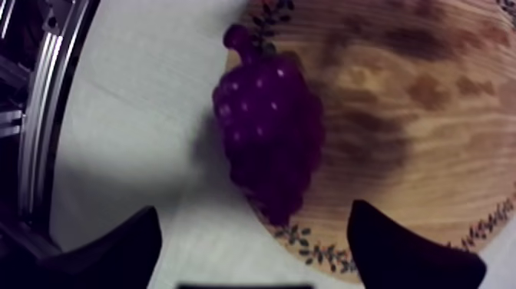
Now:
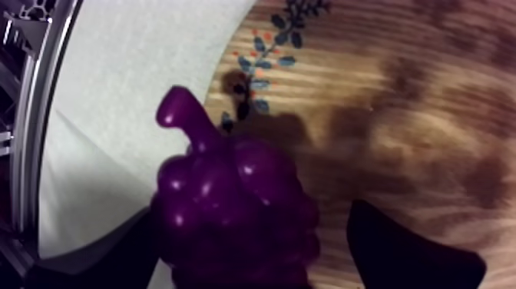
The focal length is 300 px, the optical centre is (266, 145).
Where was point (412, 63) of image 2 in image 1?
[364, 18]
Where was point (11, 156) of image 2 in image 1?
[22, 134]
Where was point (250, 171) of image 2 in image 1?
[282, 73]
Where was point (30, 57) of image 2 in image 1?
[50, 35]
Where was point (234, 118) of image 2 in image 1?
hidden
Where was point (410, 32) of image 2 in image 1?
out of view
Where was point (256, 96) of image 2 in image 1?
[267, 43]
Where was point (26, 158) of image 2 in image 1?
[40, 131]
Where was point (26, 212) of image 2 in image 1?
[35, 189]
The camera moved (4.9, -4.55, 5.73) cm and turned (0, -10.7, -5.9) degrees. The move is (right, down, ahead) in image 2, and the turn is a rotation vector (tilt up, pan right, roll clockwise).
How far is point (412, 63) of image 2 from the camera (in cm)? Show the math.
Match in image 1: (364, 18)
Lens distortion: too large to triangulate
Estimated depth ≈ 11.8 cm
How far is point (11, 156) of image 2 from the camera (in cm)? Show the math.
Match in image 1: (22, 134)
Lens distortion: too large to triangulate
Estimated depth ≈ 21.0 cm
